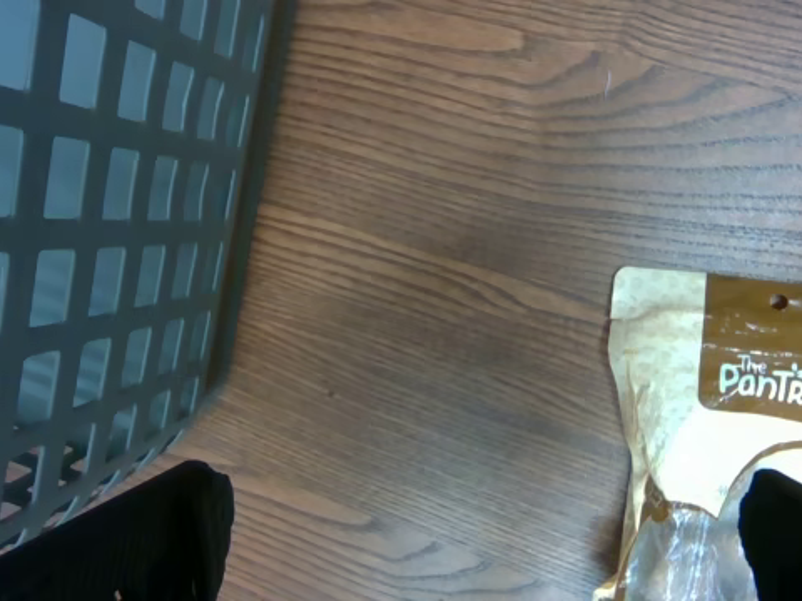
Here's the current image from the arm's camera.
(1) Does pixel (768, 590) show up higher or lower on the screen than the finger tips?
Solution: lower
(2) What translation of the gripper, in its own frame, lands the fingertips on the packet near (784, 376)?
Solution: 13.9 cm to the right, 6.7 cm down and 13.6 cm forward
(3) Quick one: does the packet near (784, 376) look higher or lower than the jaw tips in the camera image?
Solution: higher
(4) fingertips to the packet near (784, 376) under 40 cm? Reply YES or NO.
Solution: YES
